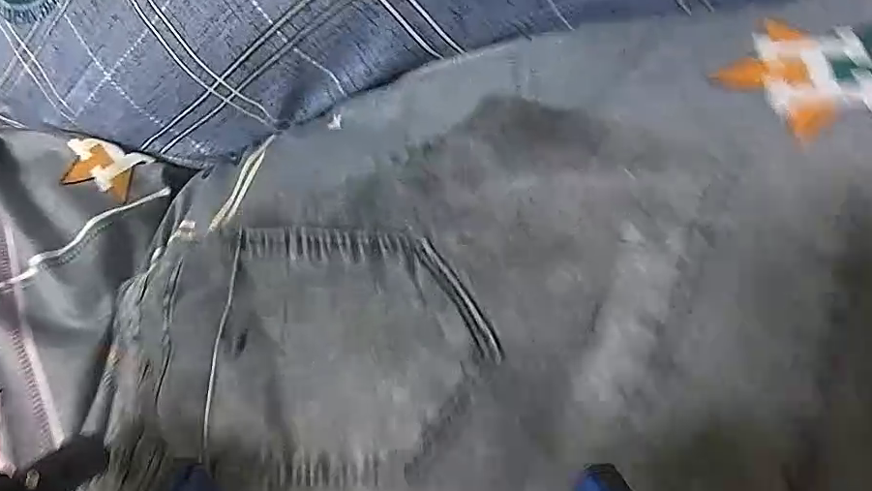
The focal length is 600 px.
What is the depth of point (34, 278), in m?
0.437
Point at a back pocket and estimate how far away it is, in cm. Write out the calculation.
Pixel: (319, 352)
Opposite edges: (328, 230), (328, 483)
Apparent size = 483 - 230 = 253 px
Real size ≈ 11.0 cm
Depth = focal length × real size / apparent size = 600 × 11.0 / 253 = 26.1 cm
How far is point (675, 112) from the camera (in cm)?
24.2
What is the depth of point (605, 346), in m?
0.190
